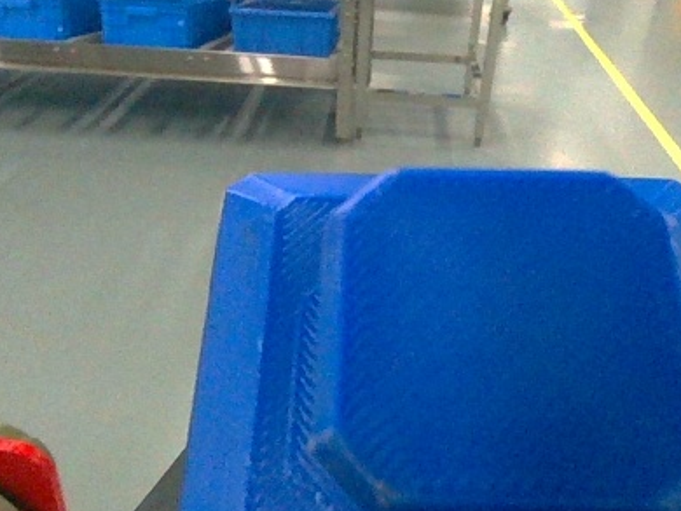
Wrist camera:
Input: distance camera the red bracket at 14,480
(in meters)
Output: Roughly 0.396 m
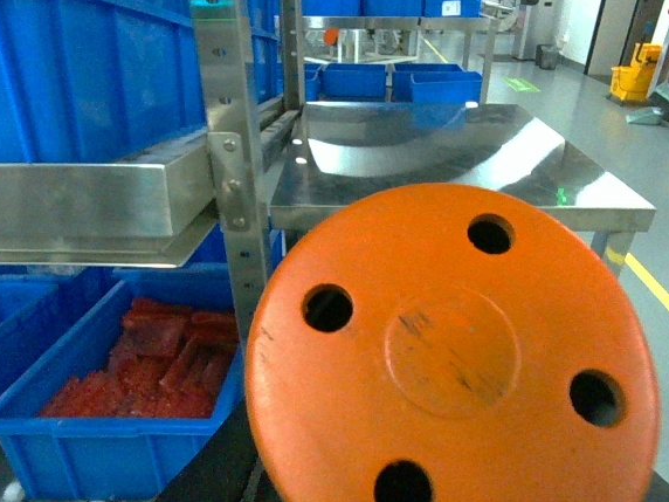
Input: distance camera the orange cap at 456,360
(in meters)
Output: Roughly 0.077 m
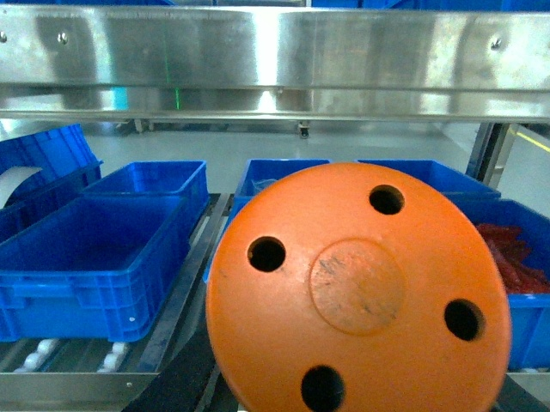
Input: distance camera the orange disc at 357,287
(in meters)
Output: Roughly 0.080 m
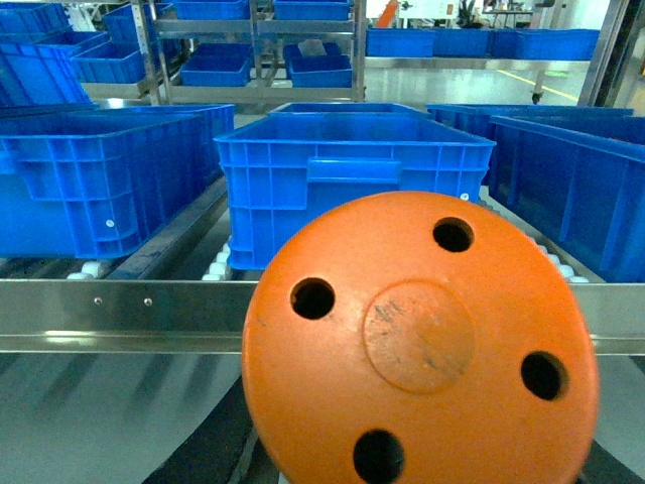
Input: distance camera the orange cap at 418,338
(in meters)
Output: Roughly 0.073 m
